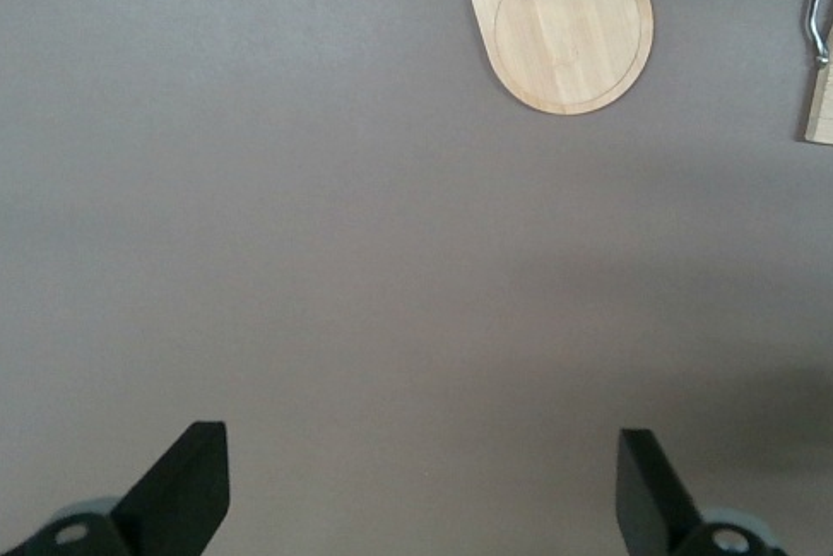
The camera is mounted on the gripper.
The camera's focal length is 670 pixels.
Prompt: Depth to the board located at [560, 0], please. Answer in m. Roughly is fine.
Response: 0.54 metres, roughly.

Prompt: In this wrist-cam shot, is the board located at [560, 0] on the left or the right side of the fingers?
Response: Hmm, right.

